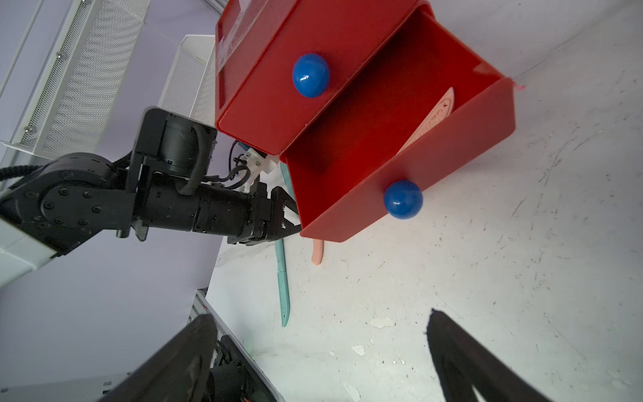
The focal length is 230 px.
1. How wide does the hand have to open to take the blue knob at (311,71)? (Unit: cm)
3.0
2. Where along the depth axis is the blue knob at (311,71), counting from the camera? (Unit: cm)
17.6
